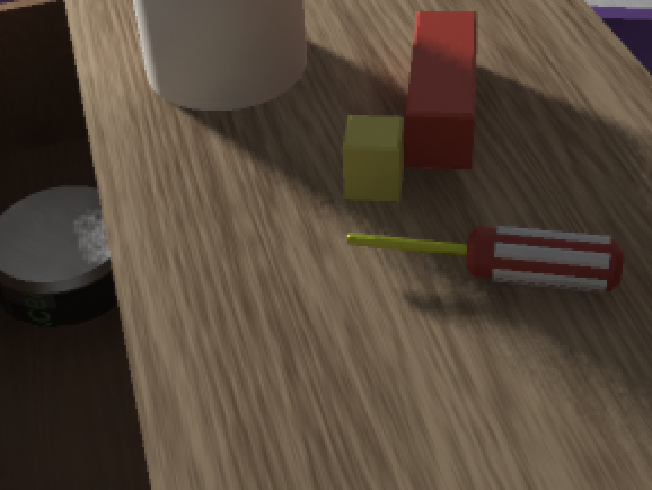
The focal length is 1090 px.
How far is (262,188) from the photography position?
447 mm

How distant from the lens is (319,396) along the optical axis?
1.207 ft

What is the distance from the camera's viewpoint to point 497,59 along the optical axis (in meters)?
0.51

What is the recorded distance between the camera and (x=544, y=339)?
0.38 metres

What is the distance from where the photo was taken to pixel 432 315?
0.39 meters

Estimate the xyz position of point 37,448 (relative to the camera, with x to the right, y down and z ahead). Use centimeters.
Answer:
(-14.1, 9.9, 52.9)

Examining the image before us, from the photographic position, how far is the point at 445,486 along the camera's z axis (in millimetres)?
341

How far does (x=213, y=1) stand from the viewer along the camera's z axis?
1.468 ft

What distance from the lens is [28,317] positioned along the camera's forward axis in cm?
57.8

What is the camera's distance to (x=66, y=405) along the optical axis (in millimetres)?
547

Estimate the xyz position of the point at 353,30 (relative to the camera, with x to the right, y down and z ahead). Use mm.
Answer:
(13, -105, 529)
